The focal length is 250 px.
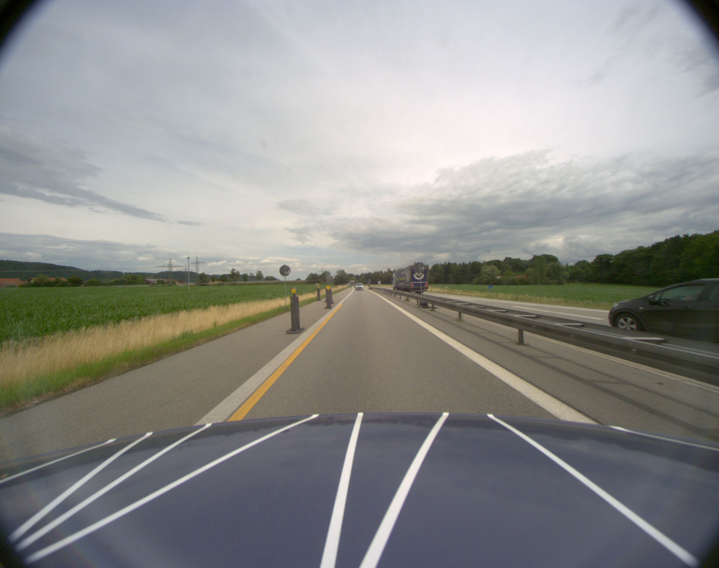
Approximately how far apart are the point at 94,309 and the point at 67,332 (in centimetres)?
1305

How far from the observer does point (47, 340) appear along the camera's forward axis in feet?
38.8

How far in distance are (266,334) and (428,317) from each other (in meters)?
7.40

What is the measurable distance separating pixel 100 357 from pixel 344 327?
26.0 ft

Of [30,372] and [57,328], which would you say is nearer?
[30,372]

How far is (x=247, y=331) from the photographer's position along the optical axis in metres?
9.55

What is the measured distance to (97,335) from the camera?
1304 cm

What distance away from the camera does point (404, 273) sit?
39555 mm

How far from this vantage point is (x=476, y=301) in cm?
2206

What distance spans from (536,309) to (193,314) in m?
25.4

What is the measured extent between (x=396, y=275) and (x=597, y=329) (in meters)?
38.4

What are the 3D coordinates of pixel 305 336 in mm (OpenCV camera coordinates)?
(-1830, 1628, 8346)

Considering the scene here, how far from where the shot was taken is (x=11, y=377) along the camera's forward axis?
587 centimetres

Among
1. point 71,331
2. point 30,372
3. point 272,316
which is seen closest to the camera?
point 30,372

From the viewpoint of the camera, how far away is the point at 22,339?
1313cm

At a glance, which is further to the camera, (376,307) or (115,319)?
(115,319)

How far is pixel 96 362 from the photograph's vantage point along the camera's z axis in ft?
25.7

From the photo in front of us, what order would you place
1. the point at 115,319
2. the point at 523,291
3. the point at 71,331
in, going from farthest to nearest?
the point at 523,291 → the point at 115,319 → the point at 71,331

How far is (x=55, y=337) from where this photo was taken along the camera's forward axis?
14.0 m

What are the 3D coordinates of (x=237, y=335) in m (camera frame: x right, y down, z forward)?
(-4.35, 1.70, 8.92)

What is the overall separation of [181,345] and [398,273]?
40494mm

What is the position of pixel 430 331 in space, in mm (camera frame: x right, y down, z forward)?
(2367, 1495, 8535)

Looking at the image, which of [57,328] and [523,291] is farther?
[523,291]
